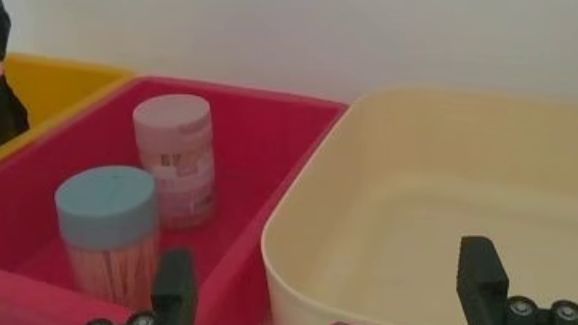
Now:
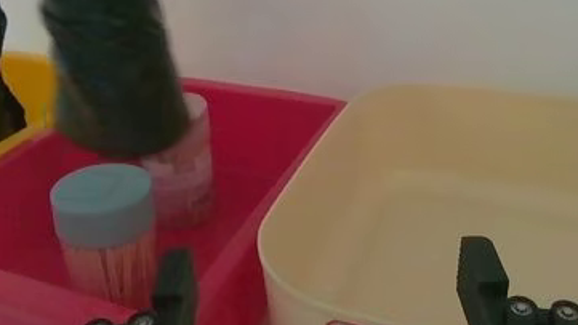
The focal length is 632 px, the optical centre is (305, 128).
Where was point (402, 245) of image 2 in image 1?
[404, 248]
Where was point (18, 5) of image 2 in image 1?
[21, 8]
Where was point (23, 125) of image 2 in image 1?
[26, 127]
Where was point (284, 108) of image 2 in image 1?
[286, 110]
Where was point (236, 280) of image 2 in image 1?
[239, 282]
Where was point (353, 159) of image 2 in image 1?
[355, 161]
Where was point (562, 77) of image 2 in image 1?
[564, 80]
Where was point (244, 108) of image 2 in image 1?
[246, 110]
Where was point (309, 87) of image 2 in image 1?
[311, 89]
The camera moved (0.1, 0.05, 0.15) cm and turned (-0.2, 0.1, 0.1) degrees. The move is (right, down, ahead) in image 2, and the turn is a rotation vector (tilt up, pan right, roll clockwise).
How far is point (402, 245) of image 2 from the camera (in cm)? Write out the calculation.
In image 1: (404, 248)
Lens distortion: small
With the camera's turn undone = (404, 248) rotated by (0.2, -0.1, -0.1) degrees = (403, 246)
Shift in x = 403 - 402 = 1 px, too small to triangulate
Depth ≈ 41.3 cm
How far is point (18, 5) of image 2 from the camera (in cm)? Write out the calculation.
In image 1: (21, 8)
Lens distortion: small
With the camera's turn undone = (21, 8) rotated by (0.2, -0.1, -0.1) degrees = (19, 6)
Shift in x = 19 - 18 = 1 px, too small to triangulate
Depth ≈ 60.1 cm
